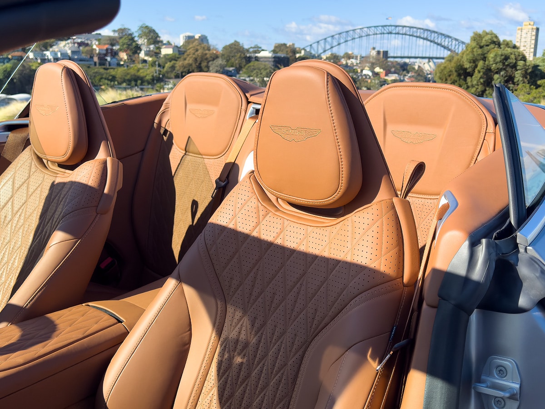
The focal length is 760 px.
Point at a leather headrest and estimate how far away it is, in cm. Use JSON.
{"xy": [307, 140], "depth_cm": 141.6}
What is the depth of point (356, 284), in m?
1.382
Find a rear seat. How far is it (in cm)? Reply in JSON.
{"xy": [188, 164], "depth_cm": 244.2}
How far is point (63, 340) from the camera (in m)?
1.585
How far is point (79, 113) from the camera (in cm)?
199.2
